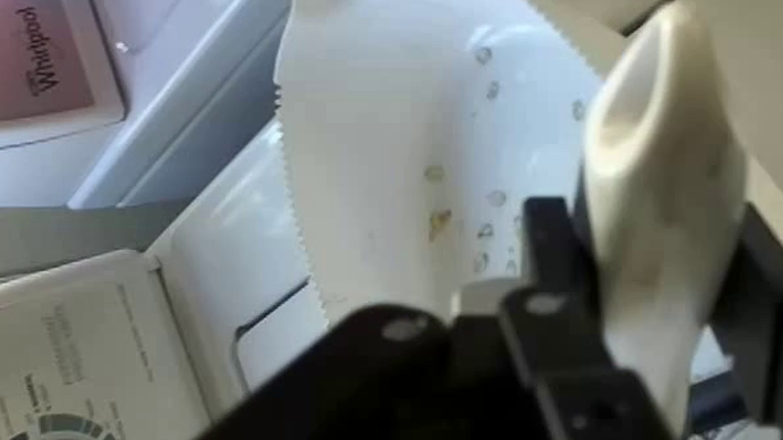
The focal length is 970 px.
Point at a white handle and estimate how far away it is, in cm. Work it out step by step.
Location: (660, 149)
Edge pixels: (589, 218), (740, 218)
Span in the image = 740 - 589 = 151 px
Physical span ≈ 2.3 cm
Depth = focal length * physical span / span in the image = 970 * 2.3 / 151 = 14.8 cm
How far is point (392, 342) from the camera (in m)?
0.12
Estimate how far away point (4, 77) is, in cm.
63.1
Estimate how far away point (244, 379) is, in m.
0.59
